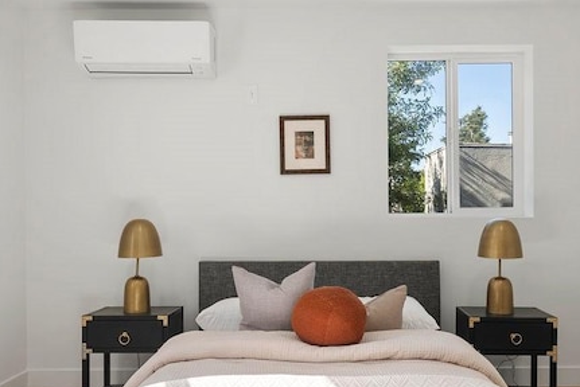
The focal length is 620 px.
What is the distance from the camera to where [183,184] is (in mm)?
3946

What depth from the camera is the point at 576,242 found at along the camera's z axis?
3.83m

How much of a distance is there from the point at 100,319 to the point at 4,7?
6.39ft

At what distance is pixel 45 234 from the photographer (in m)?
3.96

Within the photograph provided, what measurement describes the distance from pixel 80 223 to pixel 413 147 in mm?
2195

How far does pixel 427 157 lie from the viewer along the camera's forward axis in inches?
161

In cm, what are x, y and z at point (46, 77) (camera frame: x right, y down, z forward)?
(-152, -73, 399)

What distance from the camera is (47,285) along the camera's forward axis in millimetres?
3954

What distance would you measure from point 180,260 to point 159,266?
0.47ft

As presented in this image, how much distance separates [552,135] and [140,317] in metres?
2.72

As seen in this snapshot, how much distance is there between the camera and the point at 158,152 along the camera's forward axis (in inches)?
156

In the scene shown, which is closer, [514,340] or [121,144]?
[514,340]

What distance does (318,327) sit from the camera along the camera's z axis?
2.59 metres

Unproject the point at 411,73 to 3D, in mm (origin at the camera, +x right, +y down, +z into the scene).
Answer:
(800, -792, 4119)

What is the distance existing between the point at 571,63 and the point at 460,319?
1759 mm

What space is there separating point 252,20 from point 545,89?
1887 millimetres

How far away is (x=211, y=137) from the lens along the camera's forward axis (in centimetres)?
395

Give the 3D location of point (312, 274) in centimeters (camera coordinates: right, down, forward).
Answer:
(12, 42, 323)

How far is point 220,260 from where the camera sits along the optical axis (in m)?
3.90

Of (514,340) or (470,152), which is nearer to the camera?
(514,340)
